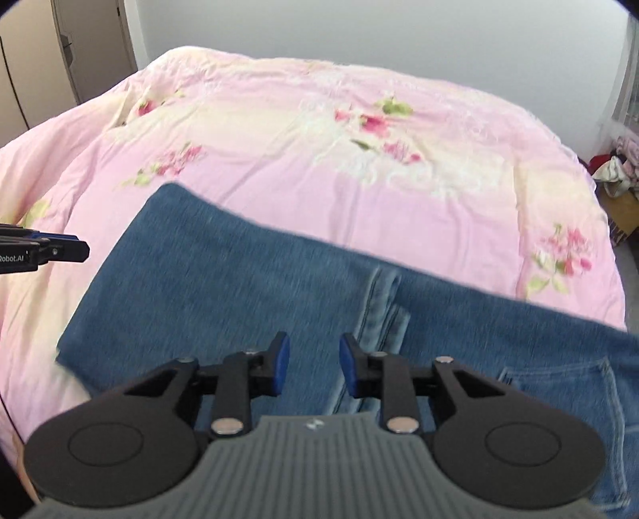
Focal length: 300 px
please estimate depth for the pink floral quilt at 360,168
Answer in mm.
360 mm

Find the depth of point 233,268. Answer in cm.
24.2 cm

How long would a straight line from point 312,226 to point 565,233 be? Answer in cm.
30.7 cm

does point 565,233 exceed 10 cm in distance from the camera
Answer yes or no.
yes

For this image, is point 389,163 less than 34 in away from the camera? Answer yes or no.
yes

